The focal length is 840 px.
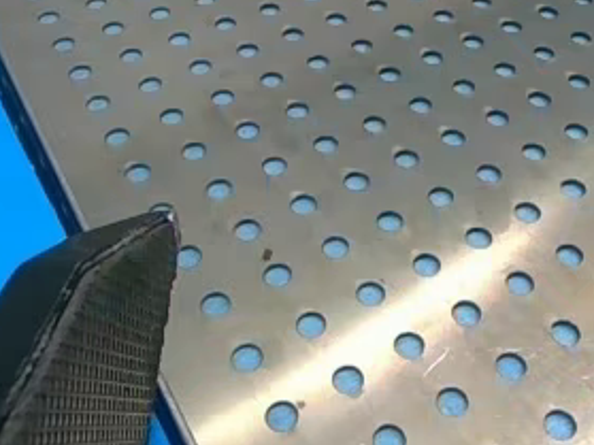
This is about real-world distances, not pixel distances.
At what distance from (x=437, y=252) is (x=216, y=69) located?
87 mm

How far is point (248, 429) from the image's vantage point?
17.2 centimetres

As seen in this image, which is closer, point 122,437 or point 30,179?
point 122,437

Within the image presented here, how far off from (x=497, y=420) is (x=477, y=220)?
0.171 feet

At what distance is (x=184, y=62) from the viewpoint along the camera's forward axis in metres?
0.24

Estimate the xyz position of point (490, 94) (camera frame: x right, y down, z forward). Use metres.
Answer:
(0.055, -0.036, 0.234)

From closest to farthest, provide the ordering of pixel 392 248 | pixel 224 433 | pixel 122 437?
pixel 122 437 < pixel 224 433 < pixel 392 248

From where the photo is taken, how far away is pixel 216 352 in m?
0.18

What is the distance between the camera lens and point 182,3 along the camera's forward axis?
26.2cm

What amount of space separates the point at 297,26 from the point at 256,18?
0.043 ft

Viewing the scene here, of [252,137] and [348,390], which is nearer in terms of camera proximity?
[348,390]

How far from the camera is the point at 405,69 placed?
24.1 centimetres

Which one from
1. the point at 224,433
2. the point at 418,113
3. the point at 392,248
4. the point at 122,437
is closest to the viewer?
the point at 122,437

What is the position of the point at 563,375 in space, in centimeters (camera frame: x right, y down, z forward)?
(5.6, 3.2, 17.8)

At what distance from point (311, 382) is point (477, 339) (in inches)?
1.46

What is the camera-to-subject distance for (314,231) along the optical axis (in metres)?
0.20

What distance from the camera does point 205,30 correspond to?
0.25 meters

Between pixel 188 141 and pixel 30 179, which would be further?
pixel 188 141

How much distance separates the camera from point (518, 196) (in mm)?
210

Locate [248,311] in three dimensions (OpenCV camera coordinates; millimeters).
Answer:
(-10, 19, 189)

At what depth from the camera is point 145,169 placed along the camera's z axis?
8.64 inches

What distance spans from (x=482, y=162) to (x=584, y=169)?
27 millimetres

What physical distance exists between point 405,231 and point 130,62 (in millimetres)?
97
